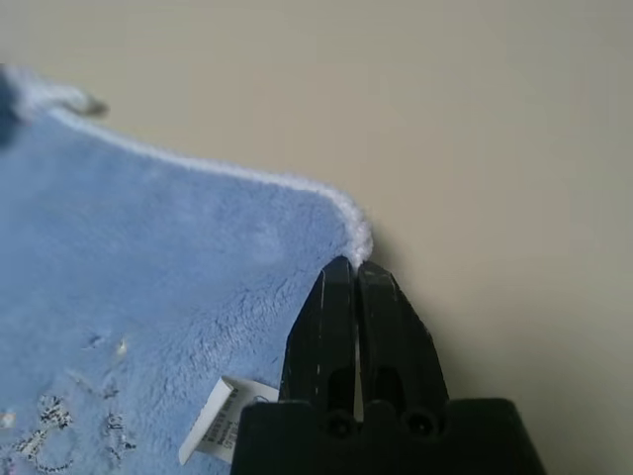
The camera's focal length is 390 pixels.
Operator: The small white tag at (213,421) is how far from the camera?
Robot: 11.0 cm
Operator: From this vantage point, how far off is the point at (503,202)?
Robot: 17.1 cm
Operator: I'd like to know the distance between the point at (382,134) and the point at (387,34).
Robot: 8.4 cm
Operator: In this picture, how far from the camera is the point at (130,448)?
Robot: 12.2 cm
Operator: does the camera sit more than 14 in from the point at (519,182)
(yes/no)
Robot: no
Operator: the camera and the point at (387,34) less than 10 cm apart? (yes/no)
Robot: no
